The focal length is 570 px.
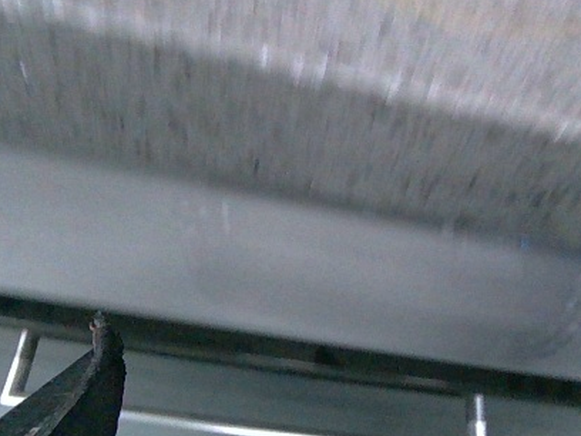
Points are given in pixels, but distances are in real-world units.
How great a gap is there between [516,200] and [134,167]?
0.086 meters

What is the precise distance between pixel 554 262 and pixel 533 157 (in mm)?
44

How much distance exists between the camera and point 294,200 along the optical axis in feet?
0.439

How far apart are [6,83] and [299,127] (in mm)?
58

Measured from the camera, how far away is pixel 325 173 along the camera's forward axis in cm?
12.4

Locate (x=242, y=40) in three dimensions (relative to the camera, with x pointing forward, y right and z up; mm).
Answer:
(102, -8, 31)

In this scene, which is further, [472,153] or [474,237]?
[474,237]

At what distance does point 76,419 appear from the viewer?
0.081 metres

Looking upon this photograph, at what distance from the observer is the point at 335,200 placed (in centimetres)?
13.2

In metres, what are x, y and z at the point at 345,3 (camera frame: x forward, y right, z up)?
(0.112, 0.011, 0.041)

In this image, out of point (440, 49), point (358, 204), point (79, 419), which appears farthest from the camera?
point (358, 204)

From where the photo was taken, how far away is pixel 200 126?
117 mm

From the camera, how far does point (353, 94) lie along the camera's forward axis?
104 millimetres

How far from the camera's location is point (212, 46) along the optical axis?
0.101 meters

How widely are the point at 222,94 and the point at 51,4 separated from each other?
0.032 m

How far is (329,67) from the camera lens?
0.338 ft

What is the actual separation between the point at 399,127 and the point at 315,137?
0.055ft

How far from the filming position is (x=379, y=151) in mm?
116

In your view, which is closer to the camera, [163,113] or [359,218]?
[163,113]

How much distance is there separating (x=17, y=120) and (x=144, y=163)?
0.089 ft

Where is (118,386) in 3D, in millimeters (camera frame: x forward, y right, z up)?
(96, -29, -29)

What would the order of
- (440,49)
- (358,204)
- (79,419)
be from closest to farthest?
(79,419) → (440,49) → (358,204)

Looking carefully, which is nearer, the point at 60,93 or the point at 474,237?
the point at 60,93
